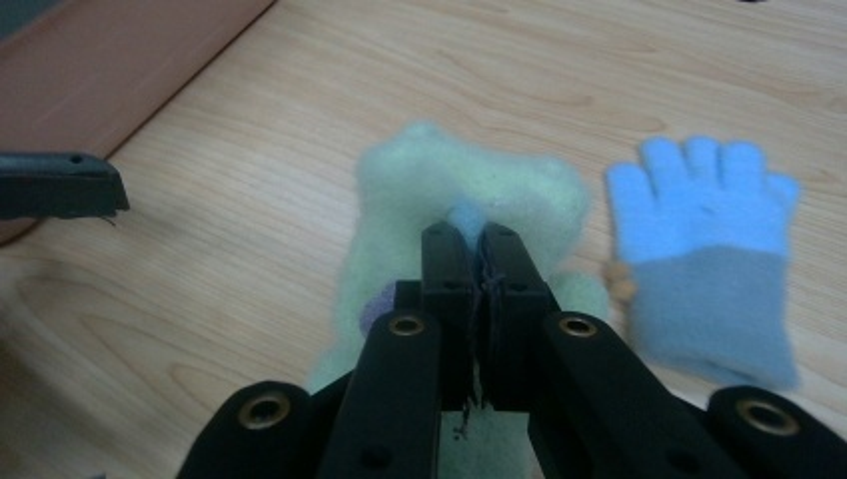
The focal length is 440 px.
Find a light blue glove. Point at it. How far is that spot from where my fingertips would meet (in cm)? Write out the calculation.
Where the fingertips would meet: at (457, 264), depth: about 11.2 cm
Light blue glove: at (702, 204), depth: about 20.3 cm
Forward = object depth - fingertip depth = 20.3 - 11.2 = 9.1 cm
Right of the fingertips: about 12.3 cm
Down from the fingertips: about -2.3 cm
Straight-line distance = sqrt(forward^2 + right^2 + down^2) = sqrt(9.1^2 + 12.3^2 + (-2.3)^2) = 15.5 cm
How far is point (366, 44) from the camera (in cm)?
27.6
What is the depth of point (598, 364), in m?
0.06
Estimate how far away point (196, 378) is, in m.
0.17
